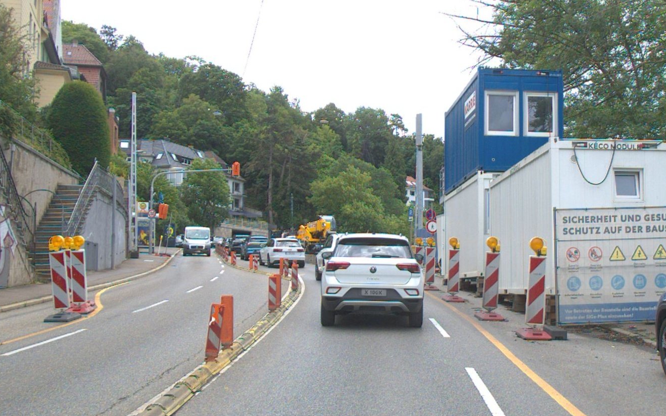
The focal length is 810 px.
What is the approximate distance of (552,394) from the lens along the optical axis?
7941 mm

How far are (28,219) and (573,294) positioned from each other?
2192 centimetres

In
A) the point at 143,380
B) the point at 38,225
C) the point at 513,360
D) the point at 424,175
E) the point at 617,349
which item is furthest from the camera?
the point at 424,175

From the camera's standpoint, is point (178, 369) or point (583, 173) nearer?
point (178, 369)

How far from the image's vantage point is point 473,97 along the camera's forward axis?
23.6 m

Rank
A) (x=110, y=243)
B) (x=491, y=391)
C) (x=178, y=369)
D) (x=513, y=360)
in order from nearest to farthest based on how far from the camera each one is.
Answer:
1. (x=491, y=391)
2. (x=178, y=369)
3. (x=513, y=360)
4. (x=110, y=243)

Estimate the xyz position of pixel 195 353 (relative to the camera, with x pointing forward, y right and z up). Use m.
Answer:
(10.88, -1.81, -1.84)

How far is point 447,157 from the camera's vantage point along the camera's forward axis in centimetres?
2830

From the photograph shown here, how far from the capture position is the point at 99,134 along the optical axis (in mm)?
39144

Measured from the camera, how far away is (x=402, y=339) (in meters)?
12.1

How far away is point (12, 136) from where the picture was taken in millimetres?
26769

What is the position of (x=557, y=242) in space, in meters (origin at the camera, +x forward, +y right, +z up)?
(14.68, 4.14, -0.61)

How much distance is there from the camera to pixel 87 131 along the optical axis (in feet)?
128

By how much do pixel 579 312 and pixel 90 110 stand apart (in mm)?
30953

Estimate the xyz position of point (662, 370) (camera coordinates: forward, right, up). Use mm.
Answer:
(9427, 3954, -1853)

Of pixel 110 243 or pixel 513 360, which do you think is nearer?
pixel 513 360

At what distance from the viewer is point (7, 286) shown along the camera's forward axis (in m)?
22.9

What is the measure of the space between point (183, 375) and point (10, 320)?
8456 millimetres

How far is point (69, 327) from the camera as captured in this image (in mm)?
14798

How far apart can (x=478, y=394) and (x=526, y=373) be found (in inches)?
54.9

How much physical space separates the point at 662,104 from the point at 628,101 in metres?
2.91

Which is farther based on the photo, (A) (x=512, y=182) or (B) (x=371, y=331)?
(A) (x=512, y=182)

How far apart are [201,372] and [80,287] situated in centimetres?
902
